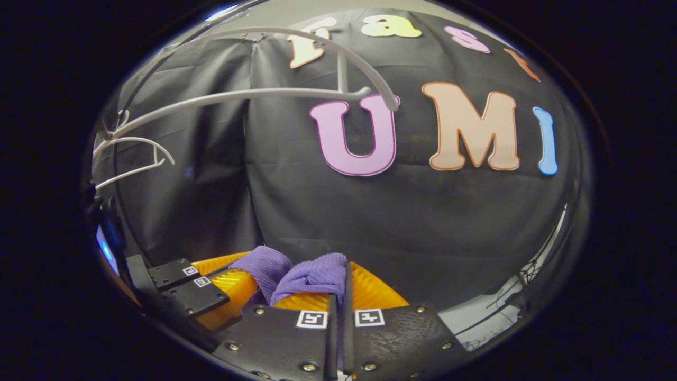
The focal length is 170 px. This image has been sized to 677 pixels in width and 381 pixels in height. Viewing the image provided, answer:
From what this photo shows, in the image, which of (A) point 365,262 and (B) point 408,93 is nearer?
(B) point 408,93

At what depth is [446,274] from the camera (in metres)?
0.475

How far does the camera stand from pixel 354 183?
0.530 metres

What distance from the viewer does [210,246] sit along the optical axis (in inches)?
18.91

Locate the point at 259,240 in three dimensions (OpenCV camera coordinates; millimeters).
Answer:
(-369, 238, 687)

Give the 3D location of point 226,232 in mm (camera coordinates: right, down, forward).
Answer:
(-458, 172, 552)

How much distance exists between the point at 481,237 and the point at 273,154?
0.830 m

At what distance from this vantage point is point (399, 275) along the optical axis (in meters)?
0.541

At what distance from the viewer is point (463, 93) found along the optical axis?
29.1cm

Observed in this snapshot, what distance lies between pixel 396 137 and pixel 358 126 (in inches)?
4.82

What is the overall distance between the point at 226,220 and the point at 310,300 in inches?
25.21

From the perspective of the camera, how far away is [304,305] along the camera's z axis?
75 mm

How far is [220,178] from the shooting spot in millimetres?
512

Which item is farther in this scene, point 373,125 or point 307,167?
point 307,167

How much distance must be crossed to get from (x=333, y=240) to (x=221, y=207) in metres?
0.456

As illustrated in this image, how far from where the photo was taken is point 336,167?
0.542 metres
